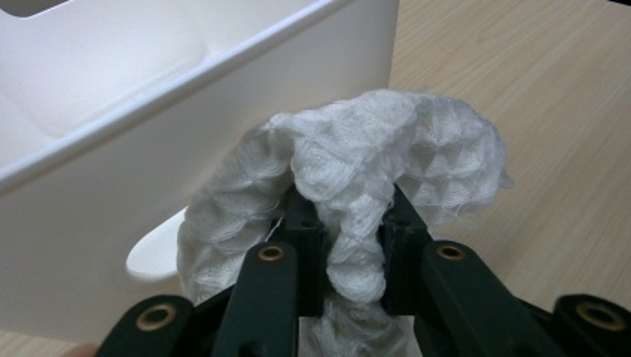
Tell which is farther away: the bunched-up white cloth at [386, 149] or pixel [134, 60].
A) pixel [134, 60] B) the bunched-up white cloth at [386, 149]
Answer: A)
What's the z-distance of pixel [395, 121] from the camera?
A) 9.1 centimetres B) 16.3 centimetres C) 5.0 centimetres
Answer: A)
Give me the range from the camera to pixel [576, 261].
A) 9.8 centimetres B) 17.9 centimetres
Answer: B)
